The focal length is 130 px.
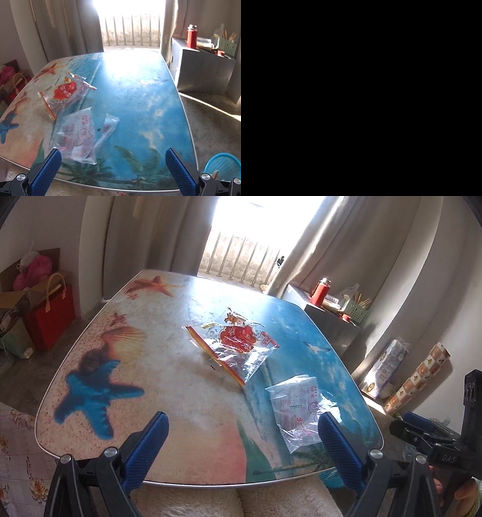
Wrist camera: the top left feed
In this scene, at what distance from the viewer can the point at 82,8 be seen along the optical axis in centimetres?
90.8

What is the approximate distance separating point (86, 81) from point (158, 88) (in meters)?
0.228

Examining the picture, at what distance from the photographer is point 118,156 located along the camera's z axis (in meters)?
0.213

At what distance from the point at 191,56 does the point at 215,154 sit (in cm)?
70.7

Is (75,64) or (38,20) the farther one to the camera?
(38,20)

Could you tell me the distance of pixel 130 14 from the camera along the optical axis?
183.0cm

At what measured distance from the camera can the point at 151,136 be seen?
0.786 ft

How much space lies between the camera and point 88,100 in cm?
33.8

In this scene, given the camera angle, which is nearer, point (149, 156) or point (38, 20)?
point (149, 156)

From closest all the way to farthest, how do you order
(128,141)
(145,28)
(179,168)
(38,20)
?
(179,168)
(128,141)
(38,20)
(145,28)

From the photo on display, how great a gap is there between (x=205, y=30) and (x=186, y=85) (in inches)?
23.31

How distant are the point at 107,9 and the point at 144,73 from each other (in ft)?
6.561

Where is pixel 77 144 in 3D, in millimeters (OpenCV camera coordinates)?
(-84, 89, 228)

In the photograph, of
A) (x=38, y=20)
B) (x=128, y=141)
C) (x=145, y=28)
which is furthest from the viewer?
(x=145, y=28)

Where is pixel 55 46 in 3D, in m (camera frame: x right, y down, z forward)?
(-0.697, -0.581, 1.206)

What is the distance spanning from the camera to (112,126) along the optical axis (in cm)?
26.7

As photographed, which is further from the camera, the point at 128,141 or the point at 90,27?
the point at 90,27

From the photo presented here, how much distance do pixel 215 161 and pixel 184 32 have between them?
1.098 m

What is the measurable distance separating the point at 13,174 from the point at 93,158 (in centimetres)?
20.9

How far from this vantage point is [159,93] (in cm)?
33.7

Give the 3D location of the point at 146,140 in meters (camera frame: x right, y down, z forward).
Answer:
(0.051, 0.080, 0.233)

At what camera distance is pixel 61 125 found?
0.916 ft

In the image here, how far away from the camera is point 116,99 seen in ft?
1.085
